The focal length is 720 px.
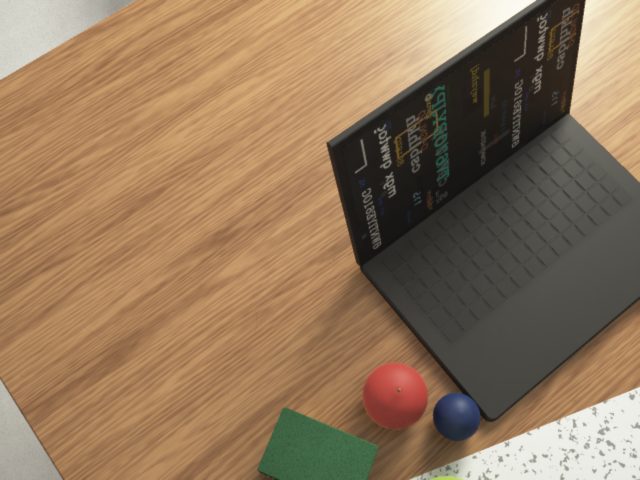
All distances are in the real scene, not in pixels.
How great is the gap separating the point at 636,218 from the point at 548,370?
0.655ft

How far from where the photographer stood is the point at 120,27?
34.37 inches

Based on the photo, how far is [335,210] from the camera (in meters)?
0.788

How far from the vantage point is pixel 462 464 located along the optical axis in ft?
2.273

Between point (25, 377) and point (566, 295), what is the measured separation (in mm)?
555

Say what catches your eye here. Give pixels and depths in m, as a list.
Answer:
- sponge (314, 451): 0.657 m
- laptop (494, 209): 0.776 m

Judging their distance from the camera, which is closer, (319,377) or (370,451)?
(370,451)

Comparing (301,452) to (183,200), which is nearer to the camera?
(301,452)

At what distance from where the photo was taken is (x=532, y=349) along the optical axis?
72.2cm

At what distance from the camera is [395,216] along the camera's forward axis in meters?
0.731

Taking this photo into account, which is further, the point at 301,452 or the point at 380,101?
the point at 380,101

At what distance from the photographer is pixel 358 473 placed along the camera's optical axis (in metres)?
0.651

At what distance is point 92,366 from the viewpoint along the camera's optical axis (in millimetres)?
725

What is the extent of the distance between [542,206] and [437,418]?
0.859 ft

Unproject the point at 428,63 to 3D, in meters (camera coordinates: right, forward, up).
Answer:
(0.129, 0.858, 0.210)

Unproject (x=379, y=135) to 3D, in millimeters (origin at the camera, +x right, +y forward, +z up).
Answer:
(52, 632, 92)

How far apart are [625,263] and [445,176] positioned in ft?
0.696

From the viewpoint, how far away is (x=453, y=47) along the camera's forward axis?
86.7cm
